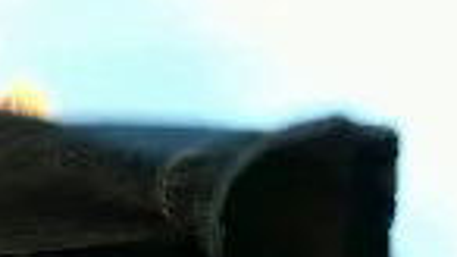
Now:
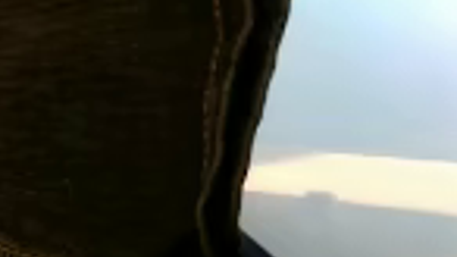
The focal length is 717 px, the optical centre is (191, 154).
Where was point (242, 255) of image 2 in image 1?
on the gripper
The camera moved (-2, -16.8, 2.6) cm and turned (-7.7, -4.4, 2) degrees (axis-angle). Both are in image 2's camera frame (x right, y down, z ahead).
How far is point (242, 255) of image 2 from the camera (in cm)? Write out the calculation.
Match in image 1: it moves with the camera, so can't triangulate
Depth by eye ≈ 14.9 cm
